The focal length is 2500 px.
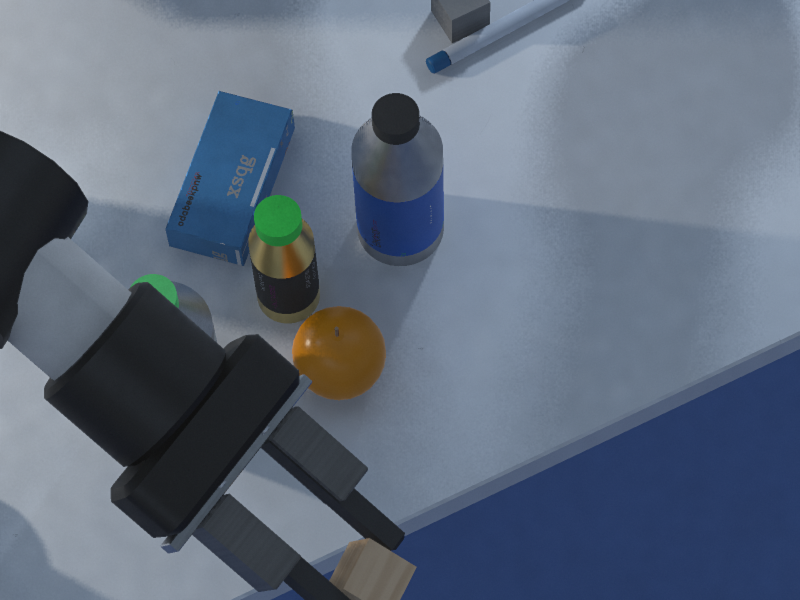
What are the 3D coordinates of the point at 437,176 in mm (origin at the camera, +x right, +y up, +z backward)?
(24, 79, -1605)

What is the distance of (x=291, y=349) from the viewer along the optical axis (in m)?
1.664

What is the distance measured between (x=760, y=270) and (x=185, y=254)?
38.8 centimetres

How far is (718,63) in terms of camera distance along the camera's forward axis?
1752 millimetres

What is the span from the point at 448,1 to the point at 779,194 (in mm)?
265

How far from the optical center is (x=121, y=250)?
1.698m

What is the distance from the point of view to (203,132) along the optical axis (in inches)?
67.13

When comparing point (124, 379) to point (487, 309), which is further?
point (487, 309)

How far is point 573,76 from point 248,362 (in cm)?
62.1

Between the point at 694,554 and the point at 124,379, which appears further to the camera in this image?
the point at 694,554

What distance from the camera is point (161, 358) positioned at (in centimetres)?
115.7

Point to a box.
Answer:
(230, 177)

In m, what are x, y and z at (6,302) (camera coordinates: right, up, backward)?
(-0.180, -0.001, -1.143)

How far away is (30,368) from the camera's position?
1662mm

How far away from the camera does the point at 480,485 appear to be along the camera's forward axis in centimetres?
162.1

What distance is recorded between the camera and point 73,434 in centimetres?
164.1

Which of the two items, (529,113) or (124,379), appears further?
(529,113)

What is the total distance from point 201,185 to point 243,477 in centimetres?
20.5
